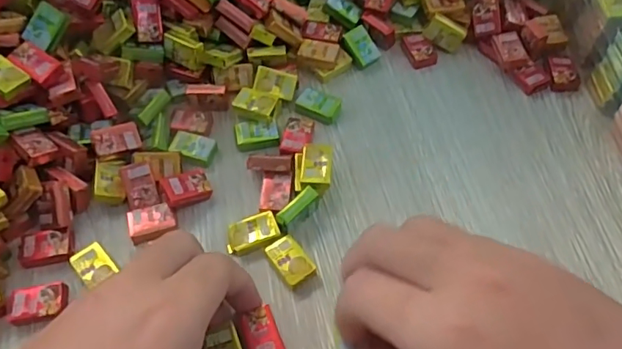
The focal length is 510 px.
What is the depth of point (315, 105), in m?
0.317
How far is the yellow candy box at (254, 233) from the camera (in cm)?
27.6
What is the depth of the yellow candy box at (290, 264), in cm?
26.6
